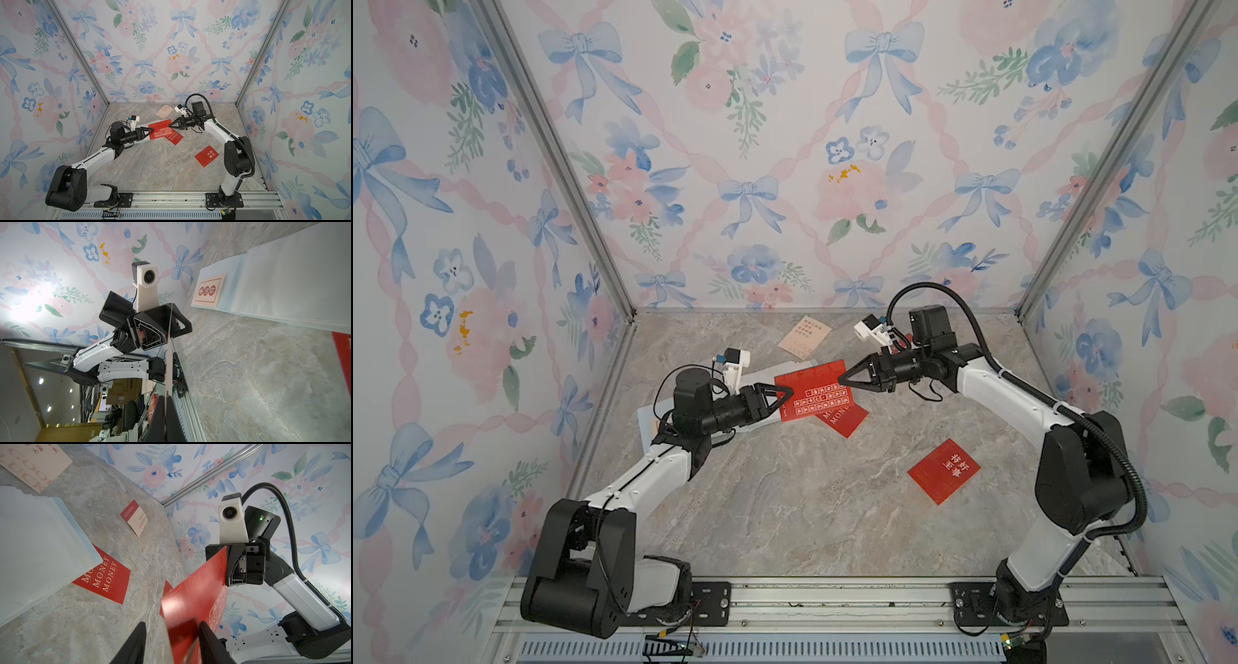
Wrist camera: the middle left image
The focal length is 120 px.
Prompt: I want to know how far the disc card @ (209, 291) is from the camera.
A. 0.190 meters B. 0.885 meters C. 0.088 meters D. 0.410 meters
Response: D. 0.410 meters

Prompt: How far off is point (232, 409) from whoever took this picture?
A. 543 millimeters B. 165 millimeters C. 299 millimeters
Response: C. 299 millimeters

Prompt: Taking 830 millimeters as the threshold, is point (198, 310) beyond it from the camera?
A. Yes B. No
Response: B. No

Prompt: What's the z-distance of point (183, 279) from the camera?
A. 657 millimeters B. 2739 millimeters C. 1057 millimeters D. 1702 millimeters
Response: A. 657 millimeters

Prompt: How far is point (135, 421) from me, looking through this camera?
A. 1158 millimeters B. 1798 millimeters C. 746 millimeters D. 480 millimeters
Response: A. 1158 millimeters

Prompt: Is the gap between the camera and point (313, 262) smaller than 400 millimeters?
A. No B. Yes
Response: B. Yes

